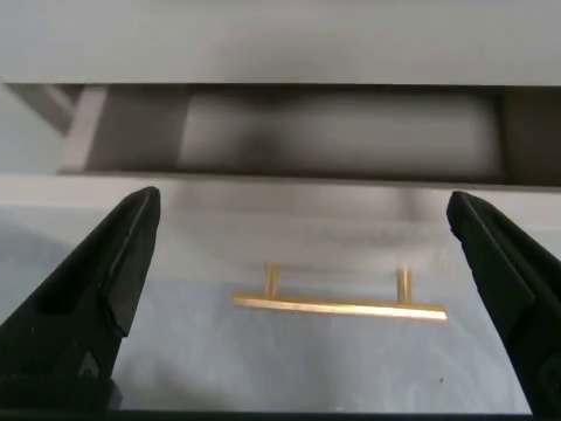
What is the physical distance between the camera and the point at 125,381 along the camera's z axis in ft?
2.146

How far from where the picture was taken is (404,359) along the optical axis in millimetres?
609

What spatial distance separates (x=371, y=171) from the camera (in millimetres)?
375

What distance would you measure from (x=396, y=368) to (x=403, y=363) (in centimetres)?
1.5

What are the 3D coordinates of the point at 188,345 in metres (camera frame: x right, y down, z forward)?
(-0.158, 0.232, 0.653)

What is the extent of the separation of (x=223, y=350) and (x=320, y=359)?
163 millimetres

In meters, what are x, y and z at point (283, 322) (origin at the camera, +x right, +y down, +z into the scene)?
(0.005, 0.190, 0.648)

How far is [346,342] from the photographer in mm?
627

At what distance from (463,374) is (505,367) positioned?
67 mm

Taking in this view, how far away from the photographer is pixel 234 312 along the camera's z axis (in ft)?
2.173

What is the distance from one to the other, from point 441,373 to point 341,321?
0.562ft

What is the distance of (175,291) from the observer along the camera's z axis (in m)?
0.686

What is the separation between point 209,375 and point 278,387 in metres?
0.117

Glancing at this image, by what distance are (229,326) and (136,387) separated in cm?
18.9

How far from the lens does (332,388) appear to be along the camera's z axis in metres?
0.611

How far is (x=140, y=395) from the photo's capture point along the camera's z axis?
0.642m

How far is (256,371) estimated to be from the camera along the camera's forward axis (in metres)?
0.631

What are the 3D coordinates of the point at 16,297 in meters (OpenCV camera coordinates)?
(-0.515, 0.170, 0.737)
